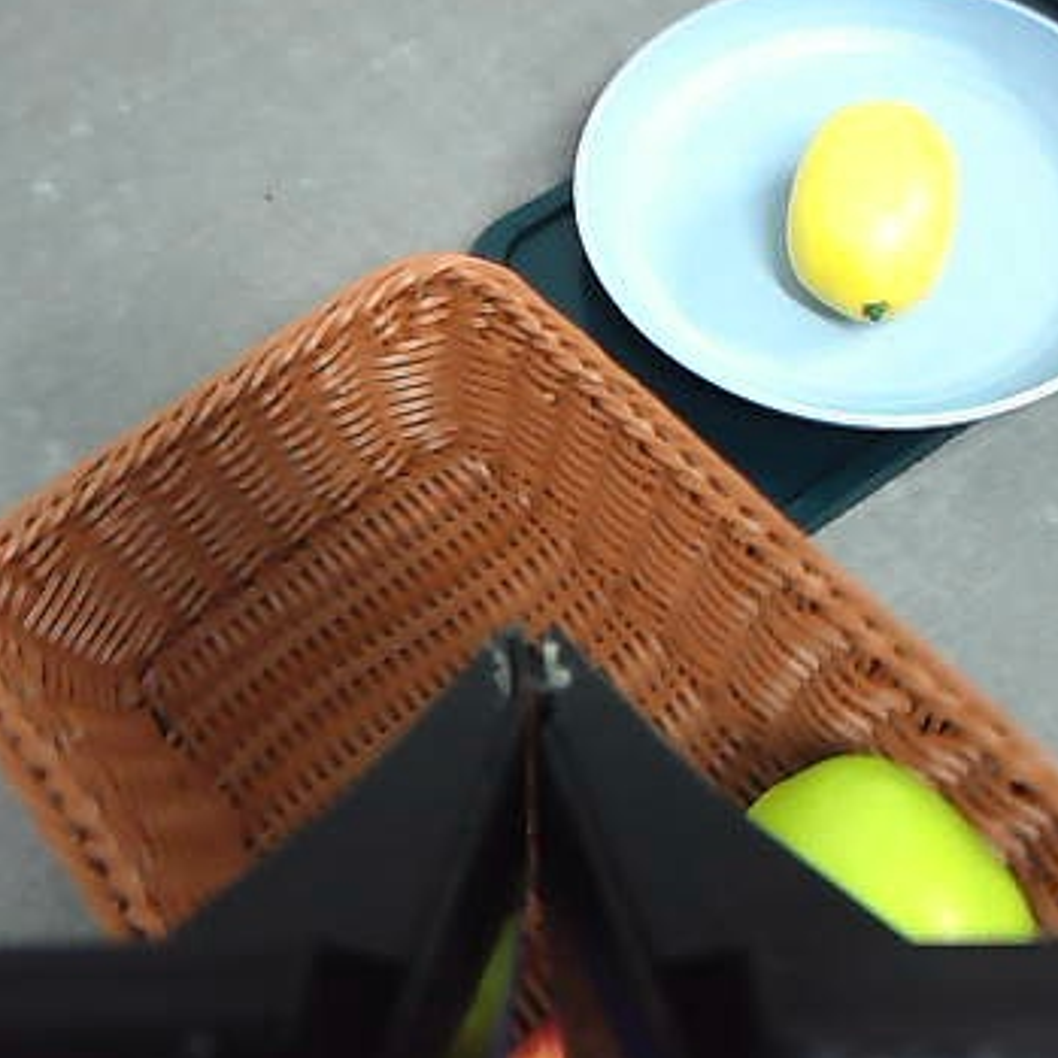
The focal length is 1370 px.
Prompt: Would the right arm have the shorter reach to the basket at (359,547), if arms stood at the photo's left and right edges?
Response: no

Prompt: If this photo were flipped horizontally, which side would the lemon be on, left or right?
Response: left

